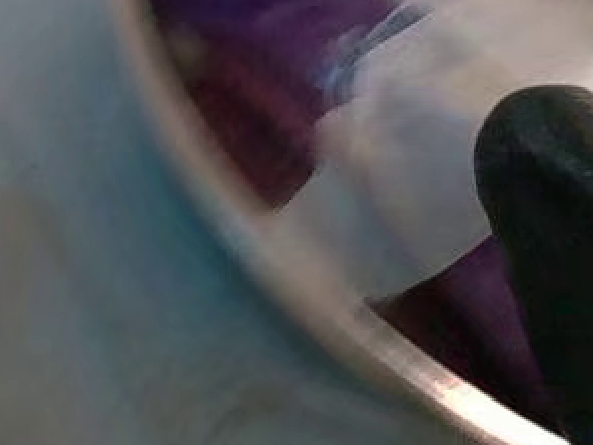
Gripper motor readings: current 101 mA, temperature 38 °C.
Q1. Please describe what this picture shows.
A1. The picture is a blurry close-up of a shiny metallic rim with a pale whitish object against dark purple and reddish areas inside it, a black rounded finger-like part at the right, and a blue-grey area at the left.

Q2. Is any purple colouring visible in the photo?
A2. Yes, purple colouring is visible.

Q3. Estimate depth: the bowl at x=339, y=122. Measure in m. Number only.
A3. 0.119

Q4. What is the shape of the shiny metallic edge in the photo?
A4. A curved arc

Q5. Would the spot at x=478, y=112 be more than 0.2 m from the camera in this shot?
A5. No

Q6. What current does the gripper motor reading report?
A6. The reported gripper motor current is 101 mA.

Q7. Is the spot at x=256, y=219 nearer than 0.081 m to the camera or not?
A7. No

